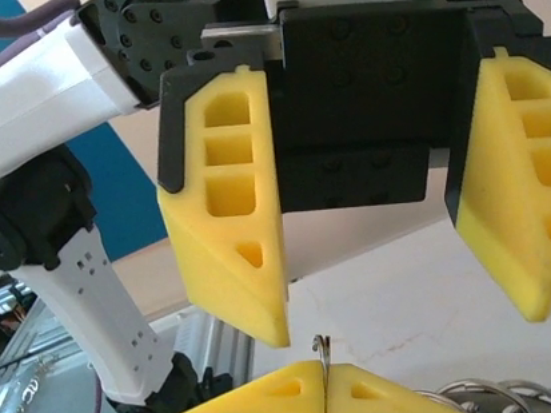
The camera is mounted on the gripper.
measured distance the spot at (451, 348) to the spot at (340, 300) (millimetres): 192
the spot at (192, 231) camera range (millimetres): 110
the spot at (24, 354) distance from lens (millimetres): 1056
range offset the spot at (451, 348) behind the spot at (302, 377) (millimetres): 487
